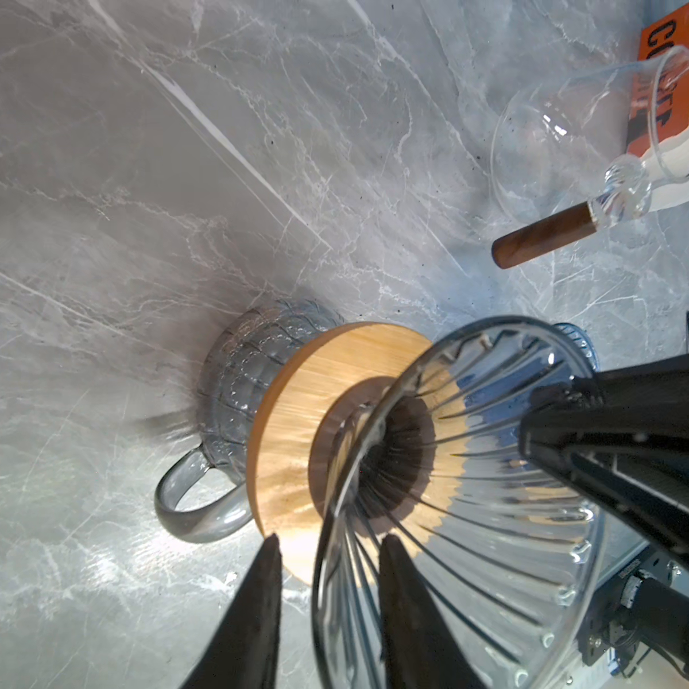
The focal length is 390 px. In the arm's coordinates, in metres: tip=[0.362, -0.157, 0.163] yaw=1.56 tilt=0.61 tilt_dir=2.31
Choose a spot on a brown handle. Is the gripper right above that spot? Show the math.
Brown handle: at (566, 225)
Going straight down, the gripper lands at: (330, 560)
Offset right in the picture ≈ 0.212 m
Offset up in the picture ≈ 0.108 m
Picture right, in the arm's axes = (cos(yaw), sin(yaw)) = (cos(1.56), sin(1.56)) = (0.011, 1.000)
Picture up, in the arm's axes = (-sin(yaw), cos(yaw)) = (-1.000, 0.011)
Move = offset right × picture right + offset up × picture up = 0.212 × (0.011, 1.000) + 0.108 × (-1.000, 0.011) = (-0.106, 0.213) m
Target = tip + move = (0.362, -0.157) + (-0.106, 0.213) = (0.256, 0.056) m
Length of the move = √((-0.106)² + 0.213²) = 0.238 m
Lined up (within 0.02 m)? 0.238 ≥ 0.02, so no
